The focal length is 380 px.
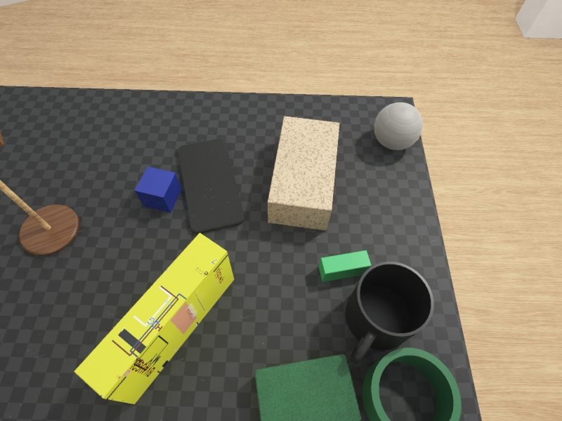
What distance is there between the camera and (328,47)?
213.7cm

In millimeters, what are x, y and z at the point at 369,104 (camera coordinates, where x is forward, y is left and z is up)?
(663, -154, 184)

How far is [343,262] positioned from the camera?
1.577 feet

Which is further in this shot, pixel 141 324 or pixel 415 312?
pixel 415 312

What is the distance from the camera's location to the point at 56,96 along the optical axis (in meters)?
0.660

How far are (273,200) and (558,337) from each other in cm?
140.1

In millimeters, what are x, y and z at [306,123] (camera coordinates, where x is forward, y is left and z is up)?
(562, -38, 128)

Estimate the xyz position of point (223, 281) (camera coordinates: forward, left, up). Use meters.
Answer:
(0.463, 0.071, -0.086)

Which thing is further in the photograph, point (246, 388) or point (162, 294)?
point (246, 388)

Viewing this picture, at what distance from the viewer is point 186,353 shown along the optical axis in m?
0.452

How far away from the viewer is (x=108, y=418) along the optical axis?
0.417 metres

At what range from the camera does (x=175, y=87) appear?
1957 mm

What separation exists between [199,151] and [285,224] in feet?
0.600

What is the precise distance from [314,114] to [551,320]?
131.5 centimetres

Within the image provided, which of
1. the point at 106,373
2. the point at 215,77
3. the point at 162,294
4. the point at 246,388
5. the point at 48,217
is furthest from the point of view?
the point at 215,77

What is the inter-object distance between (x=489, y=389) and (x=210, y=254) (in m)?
1.274

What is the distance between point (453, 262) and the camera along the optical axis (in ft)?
4.908

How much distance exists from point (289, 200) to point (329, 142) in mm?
115

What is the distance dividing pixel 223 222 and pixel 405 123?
0.300 metres

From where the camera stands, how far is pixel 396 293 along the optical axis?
0.489 m

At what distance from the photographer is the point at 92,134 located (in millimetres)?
619

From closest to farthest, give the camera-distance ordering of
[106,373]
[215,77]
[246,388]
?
[106,373], [246,388], [215,77]

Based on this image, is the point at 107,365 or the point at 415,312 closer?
the point at 107,365
